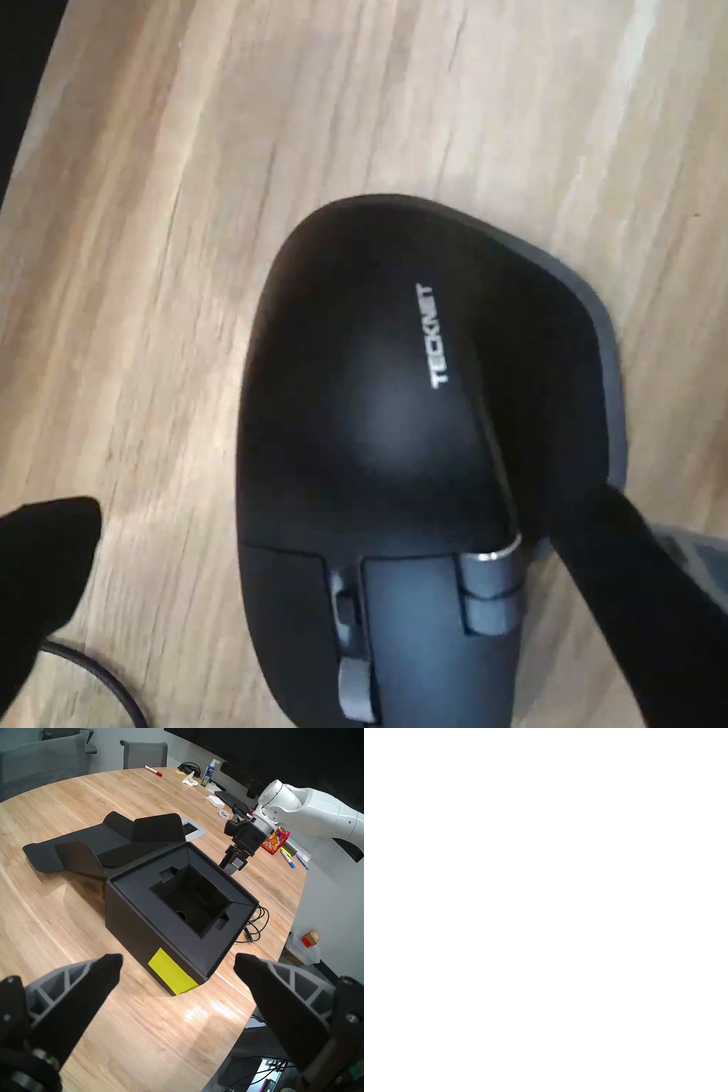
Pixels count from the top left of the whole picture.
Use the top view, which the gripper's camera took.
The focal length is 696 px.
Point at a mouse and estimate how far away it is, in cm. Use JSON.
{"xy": [390, 492], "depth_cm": 11.5}
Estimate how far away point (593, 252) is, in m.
0.143
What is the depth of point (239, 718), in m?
0.178
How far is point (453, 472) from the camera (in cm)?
11.2
